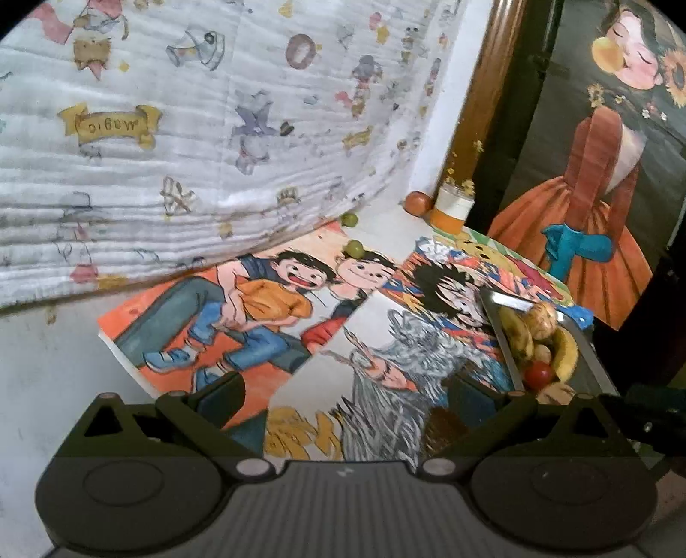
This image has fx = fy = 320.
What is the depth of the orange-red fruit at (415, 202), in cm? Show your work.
Physical size ≈ 6.5 cm
Endpoints: (406, 196), (429, 211)
Apparent size = sqrt((429 - 406)^2 + (211 - 196)^2) = 27 px
Distance from the camera = focal length * physical size / apparent size = 320 * 6.5 / 27 = 77.0 cm
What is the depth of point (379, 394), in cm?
24.1
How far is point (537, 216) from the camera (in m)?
0.828
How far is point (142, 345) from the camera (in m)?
0.202
